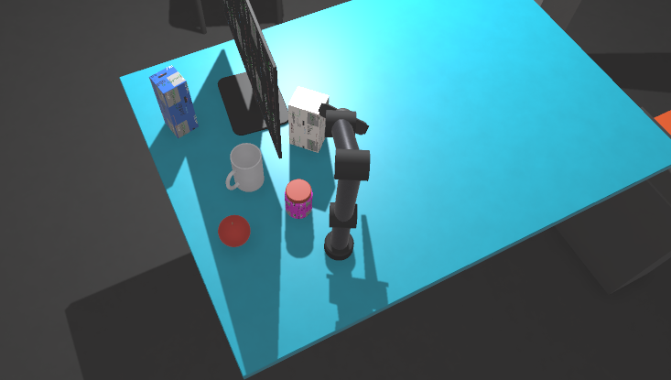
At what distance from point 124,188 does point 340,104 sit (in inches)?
44.28

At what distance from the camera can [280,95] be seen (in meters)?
1.628

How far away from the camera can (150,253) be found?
2.142 metres

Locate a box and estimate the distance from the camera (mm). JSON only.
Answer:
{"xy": [307, 119], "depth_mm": 1431}

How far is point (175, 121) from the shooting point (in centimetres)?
148.3

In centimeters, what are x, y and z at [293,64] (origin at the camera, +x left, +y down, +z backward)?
(13.0, -38.7, -170.4)

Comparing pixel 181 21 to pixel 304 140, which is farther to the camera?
pixel 181 21

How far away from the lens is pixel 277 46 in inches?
68.47

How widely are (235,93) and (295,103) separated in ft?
0.965

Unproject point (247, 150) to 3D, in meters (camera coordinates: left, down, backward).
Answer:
(0.229, -0.103, -1.438)

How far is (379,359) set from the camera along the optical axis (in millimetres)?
1990

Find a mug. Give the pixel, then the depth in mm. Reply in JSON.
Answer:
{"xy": [244, 160], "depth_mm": 1476}

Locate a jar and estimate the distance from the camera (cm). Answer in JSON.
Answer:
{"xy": [298, 199], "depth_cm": 136.2}

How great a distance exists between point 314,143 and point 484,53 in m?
0.662

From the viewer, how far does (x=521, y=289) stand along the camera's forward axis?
2150 millimetres

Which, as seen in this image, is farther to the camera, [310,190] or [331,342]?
[331,342]

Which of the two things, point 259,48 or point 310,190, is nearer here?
point 259,48

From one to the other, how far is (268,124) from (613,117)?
1.023 meters

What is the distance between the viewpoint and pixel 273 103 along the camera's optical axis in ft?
4.112

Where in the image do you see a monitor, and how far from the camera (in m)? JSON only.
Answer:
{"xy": [254, 64], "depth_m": 1.353}

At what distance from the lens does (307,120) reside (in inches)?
56.46
